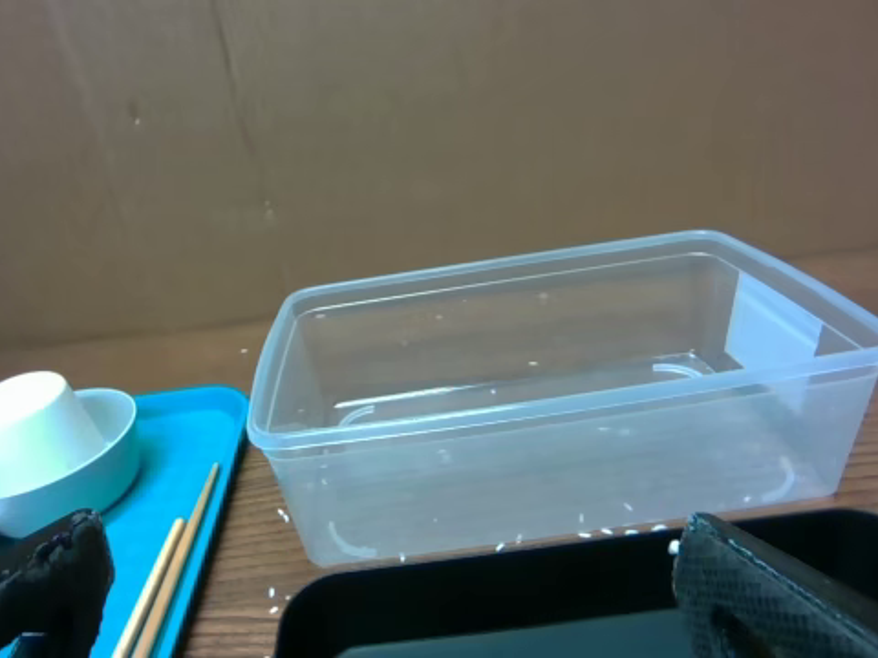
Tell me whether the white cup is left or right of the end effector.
Left.

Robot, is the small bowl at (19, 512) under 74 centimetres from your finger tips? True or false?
True.

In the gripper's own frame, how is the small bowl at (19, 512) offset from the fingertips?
Left 22.2 centimetres, down 17.6 centimetres, forward 20.0 centimetres.

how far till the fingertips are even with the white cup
22.7 centimetres.

